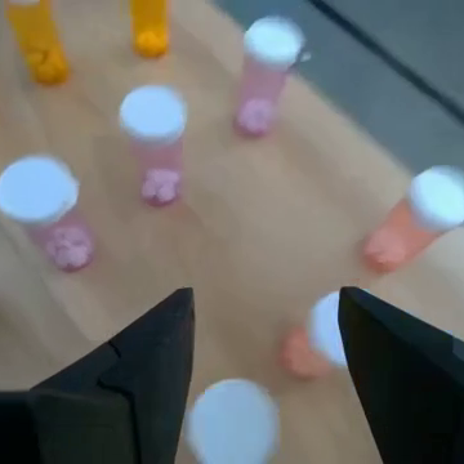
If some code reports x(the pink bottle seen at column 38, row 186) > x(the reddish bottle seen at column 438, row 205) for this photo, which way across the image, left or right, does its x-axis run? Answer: Left.
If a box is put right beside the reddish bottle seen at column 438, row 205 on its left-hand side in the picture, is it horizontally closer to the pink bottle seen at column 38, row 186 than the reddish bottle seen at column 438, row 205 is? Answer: Yes.
